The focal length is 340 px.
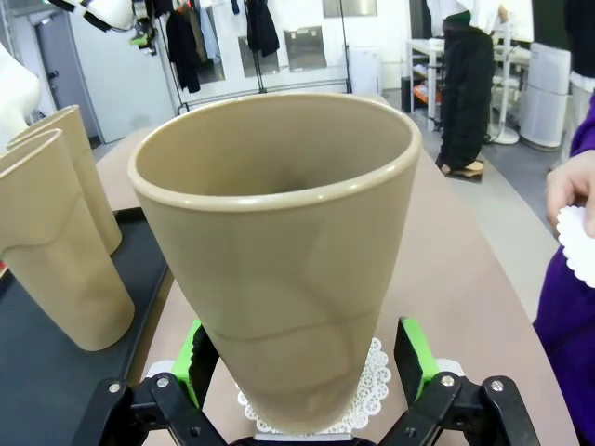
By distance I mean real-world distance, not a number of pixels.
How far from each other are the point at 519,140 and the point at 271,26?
2.655 meters

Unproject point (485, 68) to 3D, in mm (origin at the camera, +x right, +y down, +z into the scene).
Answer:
(1019, -911, 1523)

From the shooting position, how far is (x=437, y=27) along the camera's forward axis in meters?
1.753

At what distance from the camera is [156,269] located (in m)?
0.294

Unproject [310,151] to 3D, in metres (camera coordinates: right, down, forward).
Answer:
(0.003, -0.032, 0.133)

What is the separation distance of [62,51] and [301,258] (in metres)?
5.093

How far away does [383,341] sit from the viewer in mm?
211

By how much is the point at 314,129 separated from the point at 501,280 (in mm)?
204

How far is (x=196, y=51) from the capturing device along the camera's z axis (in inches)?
127.47

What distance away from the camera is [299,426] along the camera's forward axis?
14.9 cm

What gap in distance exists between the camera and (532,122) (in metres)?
2.109

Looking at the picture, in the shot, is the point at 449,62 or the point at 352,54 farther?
the point at 352,54

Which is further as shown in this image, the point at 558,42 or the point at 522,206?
the point at 558,42

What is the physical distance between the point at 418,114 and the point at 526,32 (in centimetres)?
128.4

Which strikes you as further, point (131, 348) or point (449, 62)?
point (449, 62)

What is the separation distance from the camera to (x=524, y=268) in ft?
4.211

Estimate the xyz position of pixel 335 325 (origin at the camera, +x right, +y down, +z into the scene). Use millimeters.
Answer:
(9, 26, 90)

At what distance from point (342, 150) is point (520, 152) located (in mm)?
2649

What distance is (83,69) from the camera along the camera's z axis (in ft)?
10.402

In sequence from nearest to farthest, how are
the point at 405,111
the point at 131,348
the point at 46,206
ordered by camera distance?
the point at 46,206, the point at 131,348, the point at 405,111

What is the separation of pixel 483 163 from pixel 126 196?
219.8cm

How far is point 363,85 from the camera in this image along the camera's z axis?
11.286 ft

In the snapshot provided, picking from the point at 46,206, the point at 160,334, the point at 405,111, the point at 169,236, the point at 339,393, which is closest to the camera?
the point at 169,236
